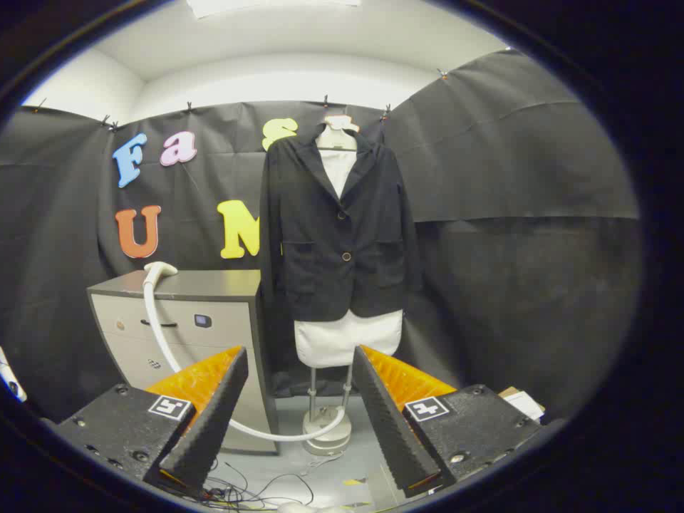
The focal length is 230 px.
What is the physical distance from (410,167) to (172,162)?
1.154m

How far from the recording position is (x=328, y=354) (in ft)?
1.959

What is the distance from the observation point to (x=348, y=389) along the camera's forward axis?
789 mm

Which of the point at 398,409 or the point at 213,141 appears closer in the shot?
the point at 398,409

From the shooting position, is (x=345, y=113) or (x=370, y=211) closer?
(x=370, y=211)

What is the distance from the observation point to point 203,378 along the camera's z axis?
0.086m

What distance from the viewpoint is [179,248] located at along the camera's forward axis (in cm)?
88.9

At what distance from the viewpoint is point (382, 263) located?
0.625 meters

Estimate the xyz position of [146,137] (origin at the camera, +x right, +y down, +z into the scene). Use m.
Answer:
(-1.016, -0.778, 0.719)

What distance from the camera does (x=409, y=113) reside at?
890mm

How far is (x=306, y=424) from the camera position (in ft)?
2.683

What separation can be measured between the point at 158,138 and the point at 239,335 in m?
1.220

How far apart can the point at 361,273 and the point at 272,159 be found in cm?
44.7

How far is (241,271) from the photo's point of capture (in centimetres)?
72.4

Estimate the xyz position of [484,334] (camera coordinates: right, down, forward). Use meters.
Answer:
(0.516, 0.303, 0.647)

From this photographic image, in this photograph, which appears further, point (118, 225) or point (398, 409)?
point (118, 225)
